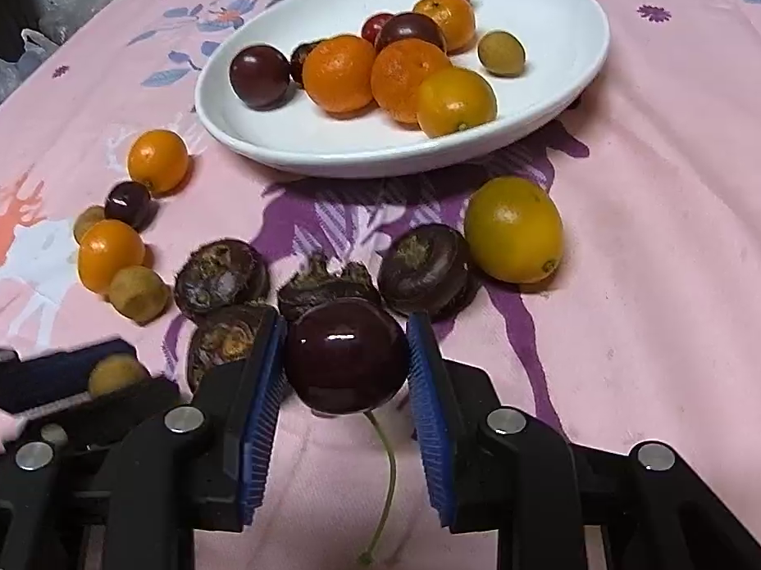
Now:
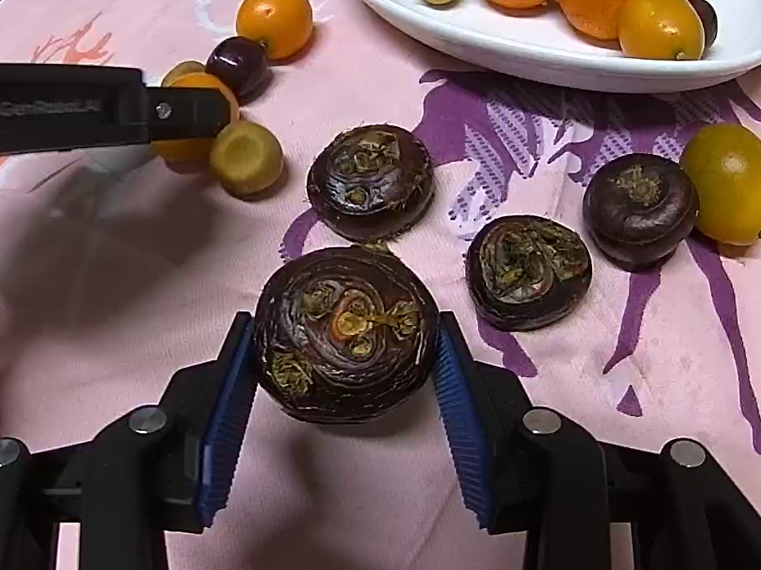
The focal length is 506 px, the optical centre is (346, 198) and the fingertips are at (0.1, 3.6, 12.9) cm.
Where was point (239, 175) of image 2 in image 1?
[129, 298]
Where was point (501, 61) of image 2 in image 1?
[309, 169]
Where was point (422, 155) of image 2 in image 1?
[249, 258]
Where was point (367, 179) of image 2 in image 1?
[208, 283]
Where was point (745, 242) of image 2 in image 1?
[537, 278]
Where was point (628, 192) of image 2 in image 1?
[404, 259]
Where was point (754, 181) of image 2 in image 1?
[523, 225]
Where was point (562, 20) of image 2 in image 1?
[384, 114]
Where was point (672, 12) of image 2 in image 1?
[456, 88]
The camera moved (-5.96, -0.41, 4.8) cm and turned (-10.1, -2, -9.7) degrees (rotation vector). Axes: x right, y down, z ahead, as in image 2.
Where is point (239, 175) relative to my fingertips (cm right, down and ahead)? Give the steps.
In image 1: (129, 298)
Lens distortion: too large to triangulate
Depth ≈ 17.3 cm
Right of the camera = (x − centre x) × depth / focal length = (239 − 346) × 17.3 / 506 = -3.7 cm
Down from the camera = (y − centre y) × depth / focal length = (175 − 198) × 17.3 / 506 = -0.8 cm
Offset = (right, down, depth) − fingertips = (-3.7, -0.8, 17.3) − (0.1, 3.6, 12.9) = (-3.8, -4.4, 4.4) cm
If I closed now, would that point be between the fingertips? no
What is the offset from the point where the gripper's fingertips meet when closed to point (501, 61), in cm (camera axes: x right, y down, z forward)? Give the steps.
In image 1: (309, 169)
Lens distortion: small
With the camera's turn undone = (309, 169) rotated by (10.1, 2, 9.7) degrees = (339, 74)
Disparity in x = 339 − 501 = -162 px
Pixels from centre = 339 − 346 = -7 px
Depth = (focal length × move right − pixels from centre × move ahead) / disparity = (506 × (-5.96) − (-7) × 4.8) / (-162) = (-3015.76 − (-33.6)) / (-162) = -2982.16 / (-162) = 18.4 cm
Right of the camera ≈ 6.0 cm
Down from the camera ≈ -5.3 cm
Offset = (right, down, depth) − fingertips = (6.0, -5.3, 18.4) − (0.1, 3.6, 12.9) = (5.9, -8.9, 5.5) cm
If I closed now, would that point be between the fingertips? no
